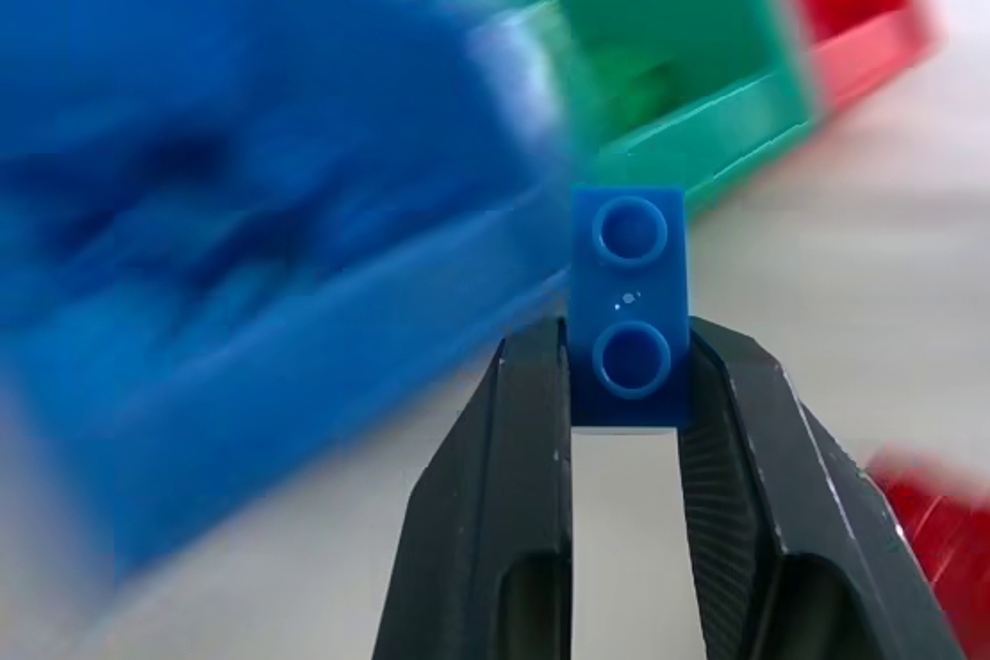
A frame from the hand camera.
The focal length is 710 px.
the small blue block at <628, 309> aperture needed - 1.5 cm
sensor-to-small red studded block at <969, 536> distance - 14.0 cm
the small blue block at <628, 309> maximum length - 3.2 cm
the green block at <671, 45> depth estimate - 26.9 cm
